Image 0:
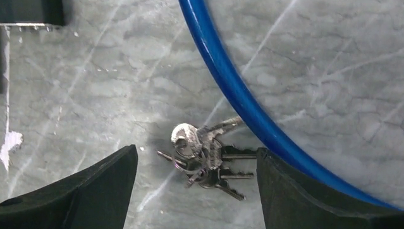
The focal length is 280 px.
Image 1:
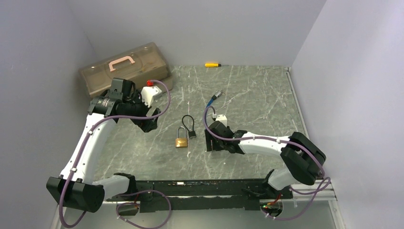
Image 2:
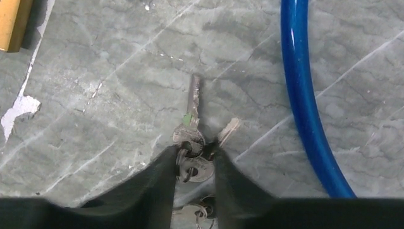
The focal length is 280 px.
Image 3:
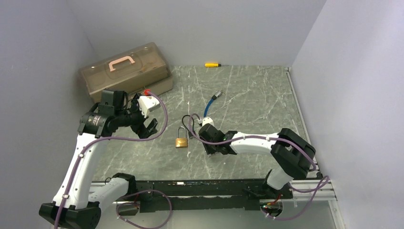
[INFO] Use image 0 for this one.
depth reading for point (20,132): 7.1 inches.
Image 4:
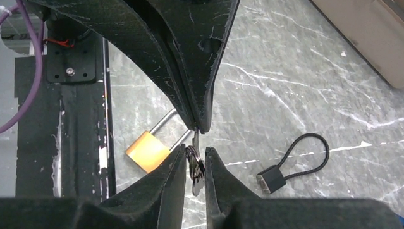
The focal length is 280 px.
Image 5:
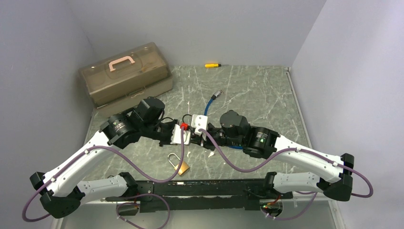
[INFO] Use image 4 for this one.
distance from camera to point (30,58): 16.5 inches.
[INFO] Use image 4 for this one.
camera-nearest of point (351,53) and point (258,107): Point (258,107).
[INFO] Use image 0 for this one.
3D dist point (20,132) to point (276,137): 6.4 inches.
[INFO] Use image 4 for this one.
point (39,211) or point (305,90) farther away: Point (305,90).
